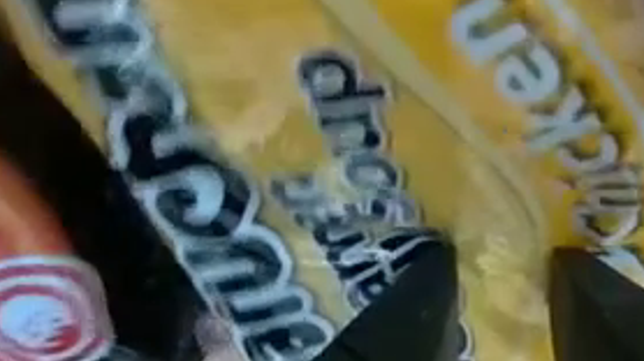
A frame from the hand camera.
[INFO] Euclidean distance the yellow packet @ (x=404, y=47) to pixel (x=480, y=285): 3.6 cm
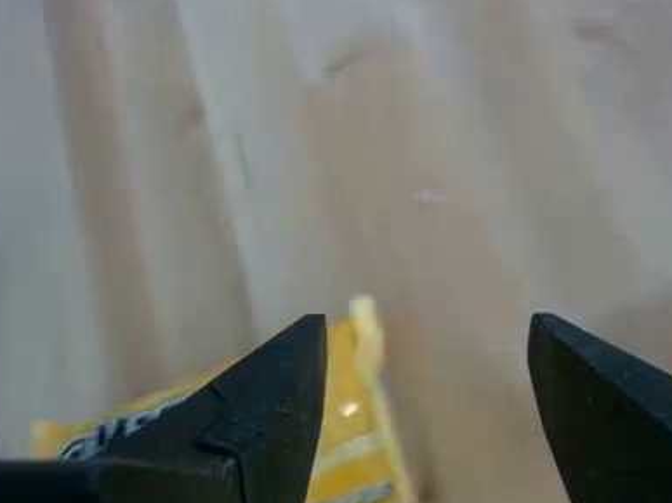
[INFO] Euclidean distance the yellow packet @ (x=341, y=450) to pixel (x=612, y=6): 16.4 cm
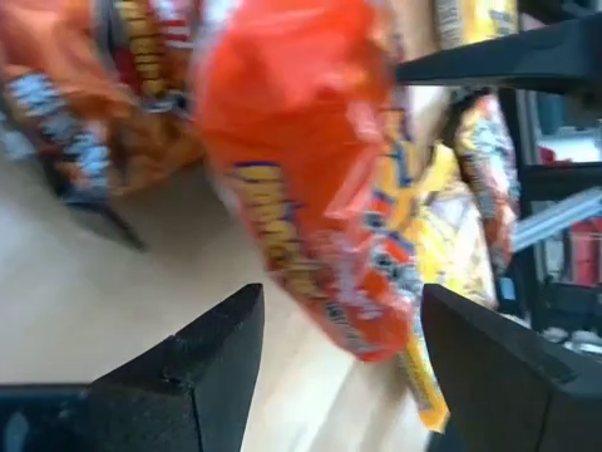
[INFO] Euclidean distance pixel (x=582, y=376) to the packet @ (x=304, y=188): 6.5 cm
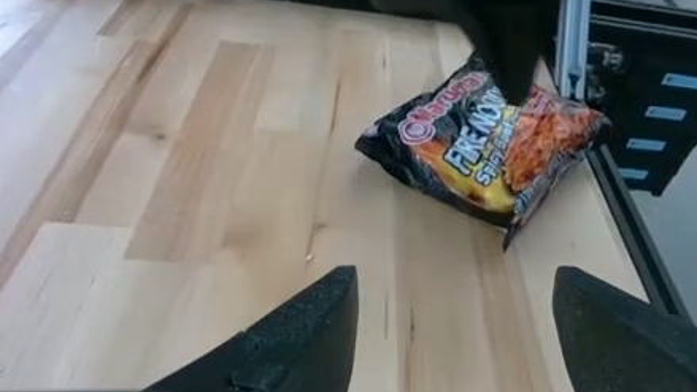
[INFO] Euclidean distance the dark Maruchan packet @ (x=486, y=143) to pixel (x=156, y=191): 18.8 cm
